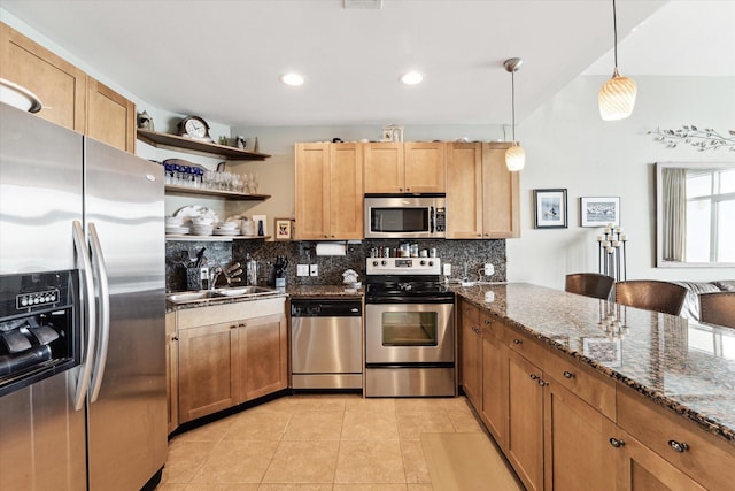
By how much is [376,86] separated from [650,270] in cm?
342

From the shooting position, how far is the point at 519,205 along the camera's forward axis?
3188 mm

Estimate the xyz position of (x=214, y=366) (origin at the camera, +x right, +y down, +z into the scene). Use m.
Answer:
(-1.15, 0.90, 2.40)

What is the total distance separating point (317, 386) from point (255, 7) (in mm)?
2721

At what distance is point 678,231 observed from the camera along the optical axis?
337cm

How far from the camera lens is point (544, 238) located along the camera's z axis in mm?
3416

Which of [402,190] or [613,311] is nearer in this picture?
[613,311]

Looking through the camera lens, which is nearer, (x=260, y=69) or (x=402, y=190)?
(x=260, y=69)

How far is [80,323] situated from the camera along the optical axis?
48.6 inches

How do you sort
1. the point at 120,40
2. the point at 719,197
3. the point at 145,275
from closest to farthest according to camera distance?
the point at 145,275, the point at 120,40, the point at 719,197

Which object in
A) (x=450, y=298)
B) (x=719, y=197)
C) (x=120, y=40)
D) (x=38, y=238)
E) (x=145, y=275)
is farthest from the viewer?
(x=719, y=197)

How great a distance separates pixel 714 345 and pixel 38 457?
244cm

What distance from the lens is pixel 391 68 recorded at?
2.24 meters

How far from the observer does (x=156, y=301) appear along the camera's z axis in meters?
1.73

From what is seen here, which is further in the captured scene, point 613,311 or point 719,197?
point 719,197

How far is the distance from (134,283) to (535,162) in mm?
3620

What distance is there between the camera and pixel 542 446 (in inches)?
55.2

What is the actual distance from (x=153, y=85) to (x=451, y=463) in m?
3.39

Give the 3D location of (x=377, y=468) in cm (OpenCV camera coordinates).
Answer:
(6, 132, 190)

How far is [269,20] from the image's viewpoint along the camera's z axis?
1.75 metres

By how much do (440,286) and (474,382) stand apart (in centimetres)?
95

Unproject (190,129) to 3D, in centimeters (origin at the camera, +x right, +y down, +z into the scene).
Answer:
(-163, -106, 295)

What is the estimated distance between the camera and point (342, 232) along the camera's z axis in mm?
3127
